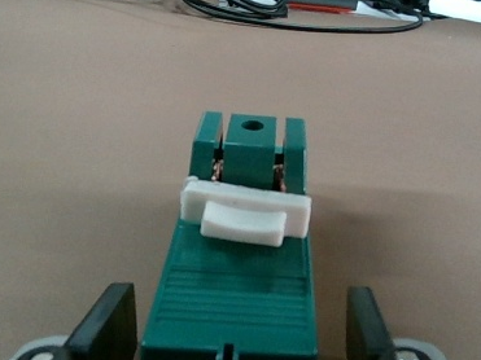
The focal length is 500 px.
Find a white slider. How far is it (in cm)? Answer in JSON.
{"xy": [231, 213], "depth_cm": 14.2}
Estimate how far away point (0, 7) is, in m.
0.49
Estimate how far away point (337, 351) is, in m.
0.16
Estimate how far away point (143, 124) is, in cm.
28.8
